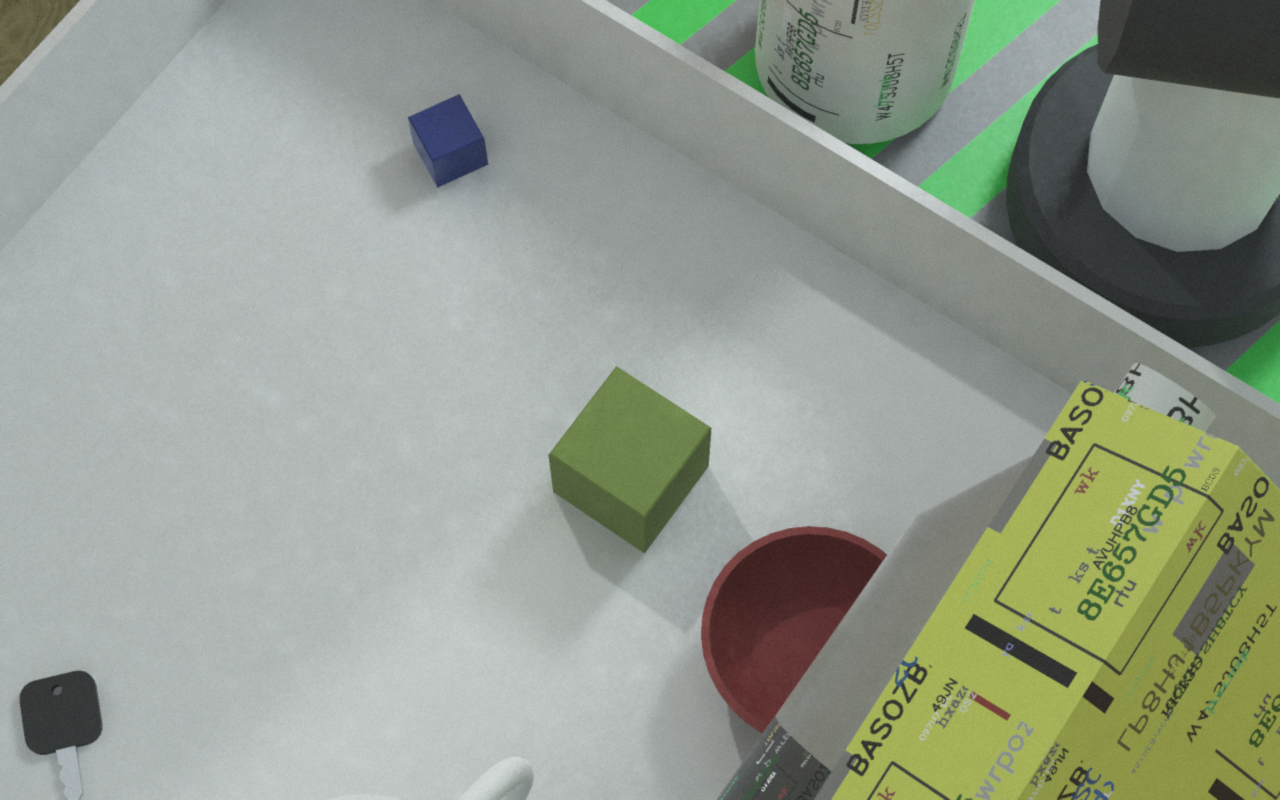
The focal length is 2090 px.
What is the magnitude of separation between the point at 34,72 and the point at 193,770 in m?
0.27

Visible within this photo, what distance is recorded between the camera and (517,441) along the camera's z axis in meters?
0.80

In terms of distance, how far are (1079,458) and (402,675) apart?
30.7 centimetres

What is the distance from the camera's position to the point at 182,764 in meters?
0.76

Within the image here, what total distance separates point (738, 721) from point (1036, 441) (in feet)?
0.52

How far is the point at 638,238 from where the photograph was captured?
834 millimetres

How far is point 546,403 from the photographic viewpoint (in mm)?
808

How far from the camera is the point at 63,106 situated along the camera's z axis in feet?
2.67

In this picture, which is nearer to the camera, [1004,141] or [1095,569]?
[1095,569]

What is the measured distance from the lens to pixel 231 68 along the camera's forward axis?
0.86m

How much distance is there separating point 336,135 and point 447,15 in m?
0.07

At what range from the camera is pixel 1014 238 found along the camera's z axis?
2.729 feet

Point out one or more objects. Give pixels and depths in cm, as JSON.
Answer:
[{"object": "cube", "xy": [630, 459], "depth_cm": 75.4}]

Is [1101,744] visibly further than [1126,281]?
No

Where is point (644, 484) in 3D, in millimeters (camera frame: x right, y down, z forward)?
(2, 30, 750)

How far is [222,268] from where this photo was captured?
2.722 feet

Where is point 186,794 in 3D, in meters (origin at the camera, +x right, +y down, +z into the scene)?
(-0.163, 0.142, 0.752)

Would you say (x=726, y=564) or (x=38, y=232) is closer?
(x=726, y=564)
